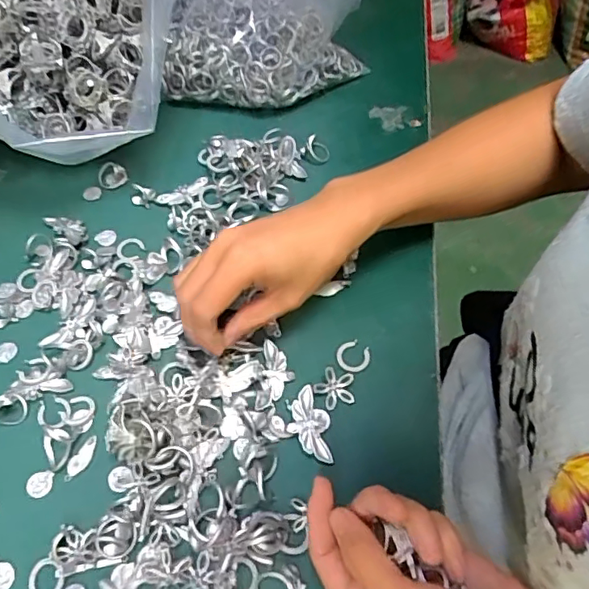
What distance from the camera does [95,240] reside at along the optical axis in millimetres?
421

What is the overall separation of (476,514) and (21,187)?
439 millimetres

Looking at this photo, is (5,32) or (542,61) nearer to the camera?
(5,32)

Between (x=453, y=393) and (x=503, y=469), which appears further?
(x=453, y=393)

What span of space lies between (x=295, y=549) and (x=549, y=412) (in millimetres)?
157

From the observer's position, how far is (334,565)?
0.277 metres

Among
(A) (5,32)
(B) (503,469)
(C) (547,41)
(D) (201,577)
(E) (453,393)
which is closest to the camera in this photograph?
(D) (201,577)

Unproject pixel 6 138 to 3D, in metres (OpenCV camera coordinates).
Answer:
(-0.204, -0.110, 0.365)

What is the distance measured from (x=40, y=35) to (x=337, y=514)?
15.76 inches

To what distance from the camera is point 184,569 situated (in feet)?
0.965

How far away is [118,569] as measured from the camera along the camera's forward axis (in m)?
0.300

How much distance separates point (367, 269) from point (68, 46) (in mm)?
293

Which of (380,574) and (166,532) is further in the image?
(166,532)

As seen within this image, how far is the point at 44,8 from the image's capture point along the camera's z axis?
0.394 metres

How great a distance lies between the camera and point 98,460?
0.333 m

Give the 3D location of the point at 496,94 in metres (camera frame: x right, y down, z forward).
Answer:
(0.614, -0.617, 1.662)

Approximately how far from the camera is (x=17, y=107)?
1.304ft

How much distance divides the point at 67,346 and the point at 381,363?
0.217 metres

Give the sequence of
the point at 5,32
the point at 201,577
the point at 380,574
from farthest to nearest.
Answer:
the point at 5,32 → the point at 201,577 → the point at 380,574

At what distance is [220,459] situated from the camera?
1.088ft

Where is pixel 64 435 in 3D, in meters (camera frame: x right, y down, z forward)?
(-0.147, 0.089, 0.337)

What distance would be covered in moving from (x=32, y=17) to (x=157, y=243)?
198 mm

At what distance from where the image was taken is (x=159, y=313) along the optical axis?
0.384 metres
